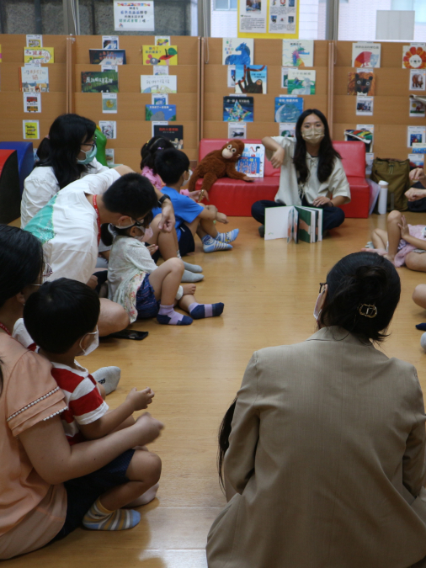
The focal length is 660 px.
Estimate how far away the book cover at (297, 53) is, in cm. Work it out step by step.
Endpoints: (282, 53), (313, 53)
True span ≈ 30.9 cm
Span in the image = 313 − 282 = 31 px
Distance from the camera = focal length × true span ÷ span in the image = 660 × 30.9 ÷ 31 = 657.9 cm
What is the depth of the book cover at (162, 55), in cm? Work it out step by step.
Endpoints: (142, 55), (177, 55)
True span ≈ 34.6 cm
Span in the image = 177 − 142 = 35 px
Distance from the camera = focal length × true span ÷ span in the image = 660 × 34.6 ÷ 35 = 652.5 cm
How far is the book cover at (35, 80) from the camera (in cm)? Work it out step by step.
Endpoints: (21, 79), (48, 79)
True span ≈ 27.4 cm
Span in the image = 48 − 21 = 27 px
Distance from the camera = focal length × true span ÷ span in the image = 660 × 27.4 ÷ 27 = 669.8 cm
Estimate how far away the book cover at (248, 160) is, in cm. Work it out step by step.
Endpoints: (250, 143), (250, 177)
True span ≈ 31.2 cm
Span in the image = 177 − 143 = 34 px
Distance from the camera = focal length × true span ÷ span in the image = 660 × 31.2 ÷ 34 = 605.6 cm
